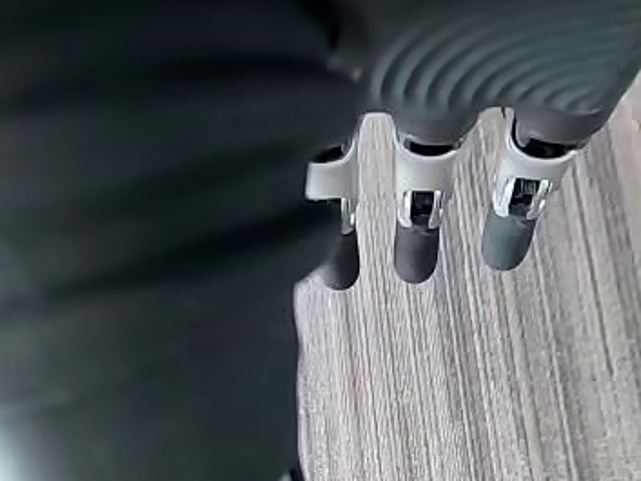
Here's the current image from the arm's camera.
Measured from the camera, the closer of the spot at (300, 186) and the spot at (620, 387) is the spot at (300, 186).
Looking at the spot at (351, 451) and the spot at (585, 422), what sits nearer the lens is the spot at (585, 422).
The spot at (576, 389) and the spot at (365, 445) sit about 262 millimeters from each other.
